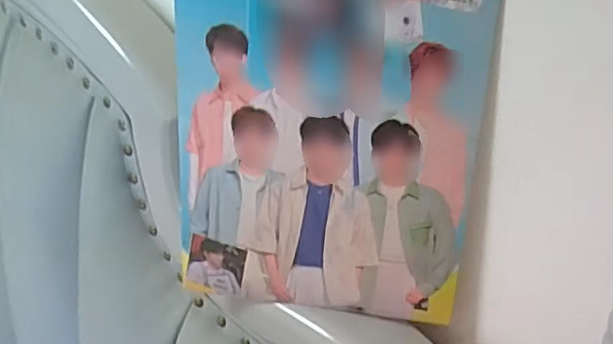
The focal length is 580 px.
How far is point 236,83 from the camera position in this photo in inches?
15.51

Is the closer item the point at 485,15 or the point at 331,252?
the point at 485,15

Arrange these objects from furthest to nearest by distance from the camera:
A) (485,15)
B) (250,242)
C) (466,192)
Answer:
(250,242), (466,192), (485,15)

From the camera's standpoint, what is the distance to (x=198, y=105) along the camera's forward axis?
407 mm

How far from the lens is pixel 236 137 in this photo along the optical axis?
1.334 feet

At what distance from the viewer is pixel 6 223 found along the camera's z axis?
0.671 metres

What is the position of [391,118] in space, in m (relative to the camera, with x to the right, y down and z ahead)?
(0.056, -0.035, 0.378)

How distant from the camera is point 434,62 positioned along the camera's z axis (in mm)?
362

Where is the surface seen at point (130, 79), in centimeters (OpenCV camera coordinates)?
(-14.7, -7.8, 49.6)

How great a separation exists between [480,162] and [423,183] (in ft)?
0.135

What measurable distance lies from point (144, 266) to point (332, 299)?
22.8 cm

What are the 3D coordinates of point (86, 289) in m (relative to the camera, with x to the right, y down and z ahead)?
(-0.225, 0.120, 0.613)

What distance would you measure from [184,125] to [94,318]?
304mm

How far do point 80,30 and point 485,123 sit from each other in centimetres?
36.8

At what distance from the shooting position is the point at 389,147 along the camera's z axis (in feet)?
1.271

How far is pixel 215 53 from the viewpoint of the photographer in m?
0.387

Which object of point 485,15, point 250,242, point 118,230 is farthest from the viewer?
point 118,230

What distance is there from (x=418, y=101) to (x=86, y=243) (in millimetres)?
393

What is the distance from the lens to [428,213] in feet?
1.312

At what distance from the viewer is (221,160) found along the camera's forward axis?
1.364 ft

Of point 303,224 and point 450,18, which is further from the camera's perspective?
point 303,224

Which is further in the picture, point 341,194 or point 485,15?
point 341,194
